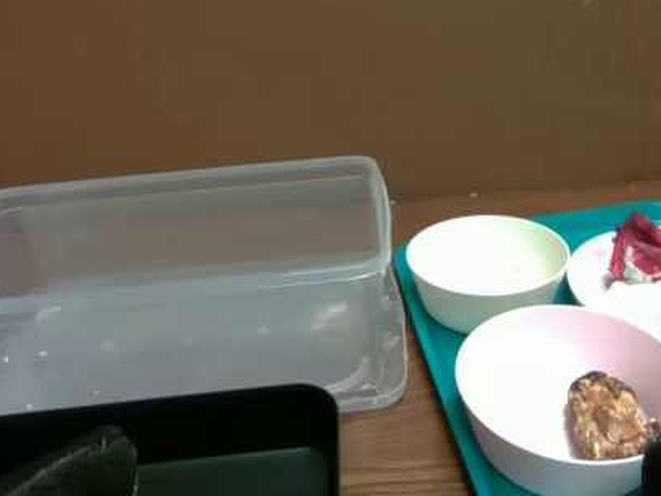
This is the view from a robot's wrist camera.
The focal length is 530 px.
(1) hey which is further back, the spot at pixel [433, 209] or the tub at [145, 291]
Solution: The spot at pixel [433, 209]
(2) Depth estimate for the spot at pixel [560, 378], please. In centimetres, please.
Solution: 30.0 centimetres
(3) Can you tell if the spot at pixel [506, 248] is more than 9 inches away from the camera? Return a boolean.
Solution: True
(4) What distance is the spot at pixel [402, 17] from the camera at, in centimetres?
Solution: 52.7 centimetres
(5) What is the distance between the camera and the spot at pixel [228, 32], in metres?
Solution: 0.546 metres
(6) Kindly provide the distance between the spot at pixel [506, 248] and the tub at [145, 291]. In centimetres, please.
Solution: 26.8 centimetres
